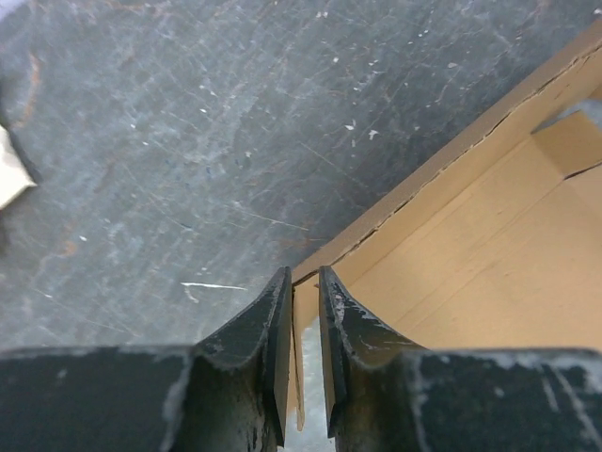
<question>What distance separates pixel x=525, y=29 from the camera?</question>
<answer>about 382 millimetres</answer>
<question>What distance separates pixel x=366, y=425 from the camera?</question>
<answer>about 51 millimetres</answer>
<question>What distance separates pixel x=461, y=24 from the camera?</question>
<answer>about 386 millimetres</answer>
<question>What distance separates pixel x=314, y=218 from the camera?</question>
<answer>about 383 millimetres</answer>
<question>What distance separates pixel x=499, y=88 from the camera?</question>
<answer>about 380 millimetres</answer>
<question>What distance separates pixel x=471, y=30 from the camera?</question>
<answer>about 385 millimetres</answer>
